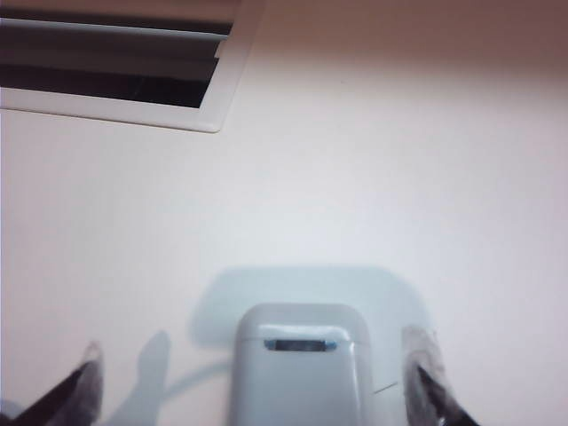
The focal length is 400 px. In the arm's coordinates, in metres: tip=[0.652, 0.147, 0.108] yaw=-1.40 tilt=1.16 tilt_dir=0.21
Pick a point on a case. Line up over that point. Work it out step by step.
Case: at (301, 368)
Going straight down, the gripper lands at: (265, 391)
Error right in the image ≈ 0.010 m
Error up in the image ≈ 0.006 m
Image right, in the arm's axes = (cos(yaw), sin(yaw)) = (cos(-1.40), sin(-1.40)) = (0.170, -0.985)
Image up, in the arm's axes = (-sin(yaw), cos(yaw)) = (0.985, 0.170)
Move = error right × image right + error up × image up = 0.010 × (0.170, -0.985) + 0.006 × (0.985, 0.170) = (0.008, -0.009) m
Goal = tip + move = (0.652, 0.147) + (0.008, -0.009) = (0.660, 0.138) m
Distance to move = √(0.008² + (-0.009)²) = 0.012 m
Already lined up (within 0.02 m)? 0.012 < 0.02, so yes
